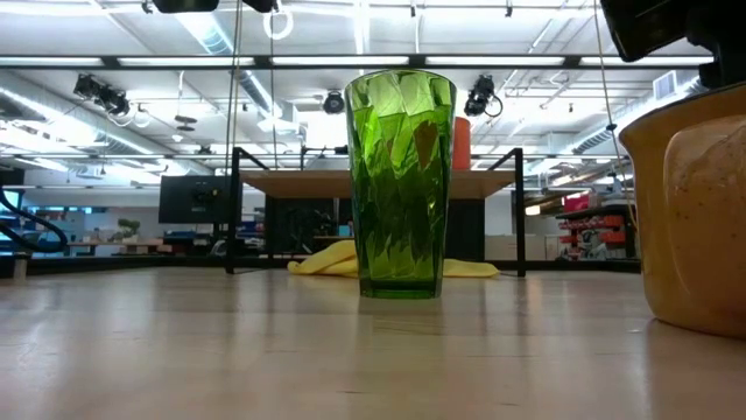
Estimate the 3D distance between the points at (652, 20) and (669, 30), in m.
0.021
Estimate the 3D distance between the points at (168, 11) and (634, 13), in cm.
36.8
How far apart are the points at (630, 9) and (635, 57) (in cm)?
4.6
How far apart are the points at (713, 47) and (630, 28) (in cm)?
6.3
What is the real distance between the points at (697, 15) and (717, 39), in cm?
1.8
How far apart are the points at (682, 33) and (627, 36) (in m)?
0.037
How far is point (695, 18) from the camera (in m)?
0.213
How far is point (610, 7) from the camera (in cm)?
26.5
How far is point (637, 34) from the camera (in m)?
0.272
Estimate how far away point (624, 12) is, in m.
0.261
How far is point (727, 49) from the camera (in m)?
0.211
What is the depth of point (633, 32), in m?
0.270
